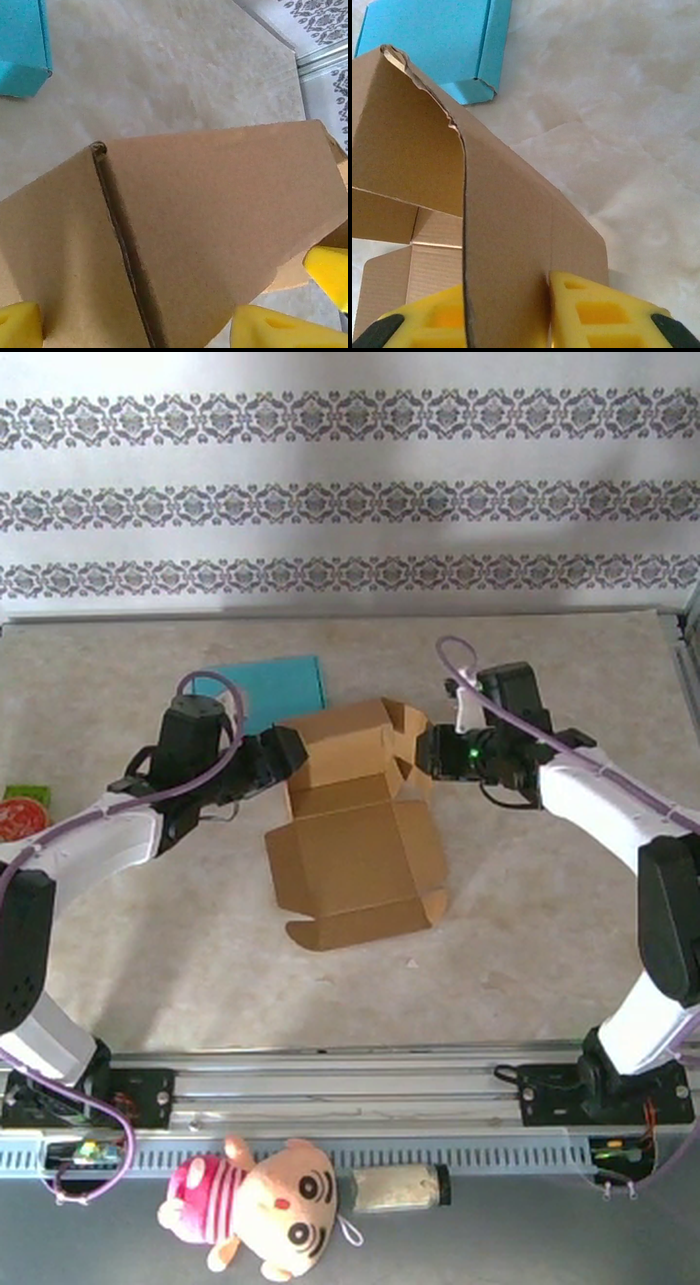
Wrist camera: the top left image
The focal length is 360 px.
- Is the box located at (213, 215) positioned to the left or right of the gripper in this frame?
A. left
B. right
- B. right
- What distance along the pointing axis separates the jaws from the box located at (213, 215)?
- 14 mm
